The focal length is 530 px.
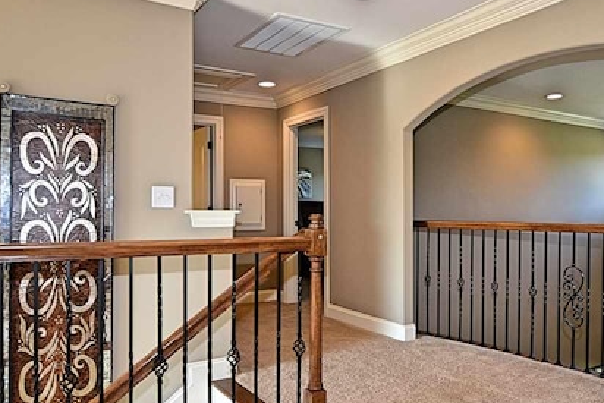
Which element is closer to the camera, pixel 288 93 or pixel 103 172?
pixel 103 172

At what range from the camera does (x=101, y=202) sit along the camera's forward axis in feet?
10.0

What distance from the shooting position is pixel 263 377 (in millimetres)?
3512

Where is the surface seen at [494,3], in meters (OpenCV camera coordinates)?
(1.23, -1.26, 3.35)

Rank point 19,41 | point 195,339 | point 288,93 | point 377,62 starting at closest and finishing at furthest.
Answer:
point 19,41 → point 195,339 → point 377,62 → point 288,93

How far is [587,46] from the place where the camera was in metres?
2.92

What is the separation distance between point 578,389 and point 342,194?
2.76 meters

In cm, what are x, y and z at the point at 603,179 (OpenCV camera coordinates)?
(427, -31, 728)

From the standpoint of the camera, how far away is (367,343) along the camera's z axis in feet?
13.8

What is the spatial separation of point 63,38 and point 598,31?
2928mm

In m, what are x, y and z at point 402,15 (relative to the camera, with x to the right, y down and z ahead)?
(0.69, -1.27, 3.66)

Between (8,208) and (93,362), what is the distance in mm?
950

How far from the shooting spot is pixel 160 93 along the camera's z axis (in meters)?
3.29

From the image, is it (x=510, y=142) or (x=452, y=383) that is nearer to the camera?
(x=452, y=383)

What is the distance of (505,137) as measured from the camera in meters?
6.22

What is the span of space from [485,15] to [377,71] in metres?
1.29

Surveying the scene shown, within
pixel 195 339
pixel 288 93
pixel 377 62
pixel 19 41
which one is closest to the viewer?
pixel 19 41

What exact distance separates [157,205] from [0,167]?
81 cm

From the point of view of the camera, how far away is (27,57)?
116 inches

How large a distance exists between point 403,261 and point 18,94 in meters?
2.91

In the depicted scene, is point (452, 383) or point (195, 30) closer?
point (452, 383)

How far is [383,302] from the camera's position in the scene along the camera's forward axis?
15.0ft
